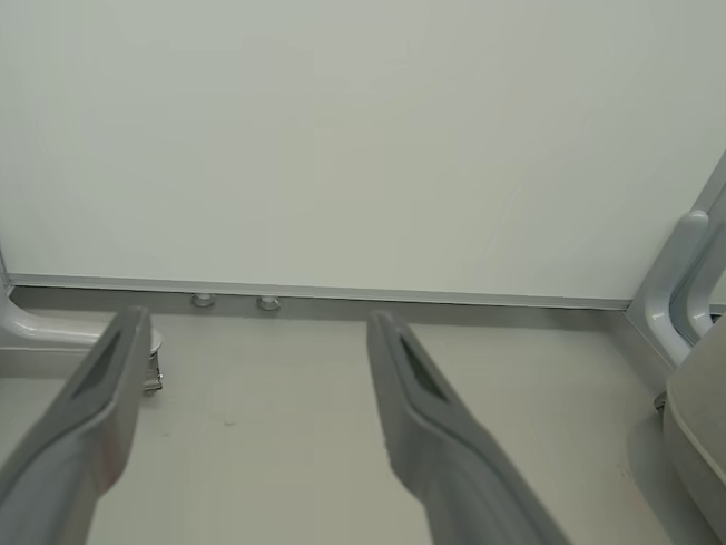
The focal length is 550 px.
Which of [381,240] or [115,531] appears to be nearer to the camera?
[115,531]

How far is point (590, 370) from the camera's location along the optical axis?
832 millimetres

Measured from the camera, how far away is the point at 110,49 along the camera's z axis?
0.535 m

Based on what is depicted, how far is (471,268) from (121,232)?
18.80 inches

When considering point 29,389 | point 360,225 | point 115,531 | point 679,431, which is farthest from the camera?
point 360,225

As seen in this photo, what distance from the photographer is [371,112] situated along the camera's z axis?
64.8cm

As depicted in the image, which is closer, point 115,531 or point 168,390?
point 115,531

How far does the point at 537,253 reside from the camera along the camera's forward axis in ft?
2.679

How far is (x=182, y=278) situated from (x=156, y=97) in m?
0.250

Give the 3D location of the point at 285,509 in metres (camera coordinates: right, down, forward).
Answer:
(-0.075, 0.236, 0.532)

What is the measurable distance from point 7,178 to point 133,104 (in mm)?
181

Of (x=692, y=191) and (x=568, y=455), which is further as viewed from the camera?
(x=692, y=191)

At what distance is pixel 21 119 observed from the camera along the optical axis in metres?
0.549

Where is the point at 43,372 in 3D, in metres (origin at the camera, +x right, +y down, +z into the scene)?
(-0.364, 0.115, 0.571)

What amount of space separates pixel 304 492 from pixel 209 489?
0.097 metres

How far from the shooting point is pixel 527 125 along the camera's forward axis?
702 mm

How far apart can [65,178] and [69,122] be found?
73 mm

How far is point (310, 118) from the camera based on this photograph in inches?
25.00

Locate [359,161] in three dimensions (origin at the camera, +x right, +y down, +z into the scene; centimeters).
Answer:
(-0.7, -13.3, 68.0)

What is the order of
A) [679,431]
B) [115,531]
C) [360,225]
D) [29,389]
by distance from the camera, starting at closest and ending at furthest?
[115,531] < [29,389] < [679,431] < [360,225]

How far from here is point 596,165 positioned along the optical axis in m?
0.754

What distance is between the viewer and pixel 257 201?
0.681m

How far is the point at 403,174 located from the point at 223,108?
0.234 m
